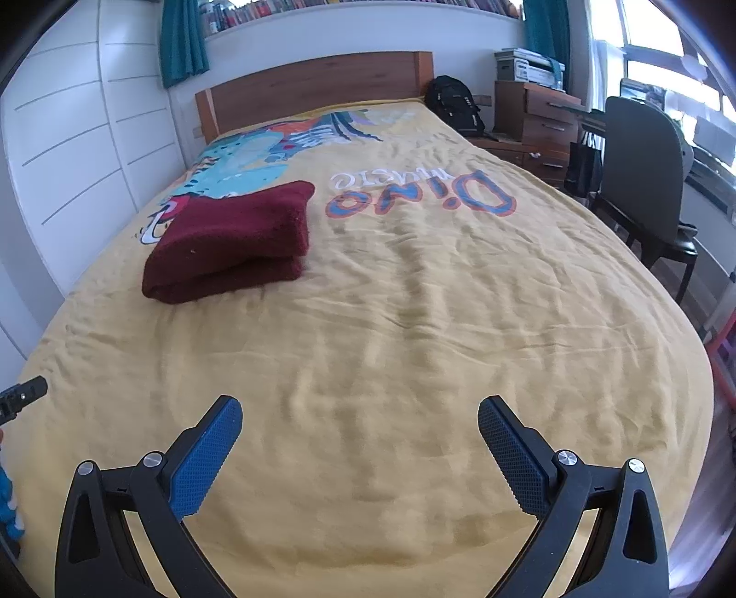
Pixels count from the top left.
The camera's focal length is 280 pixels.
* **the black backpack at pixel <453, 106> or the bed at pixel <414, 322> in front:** The bed.
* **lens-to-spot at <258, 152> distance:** 107.1 cm.
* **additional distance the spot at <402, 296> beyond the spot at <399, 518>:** 14.0 cm.
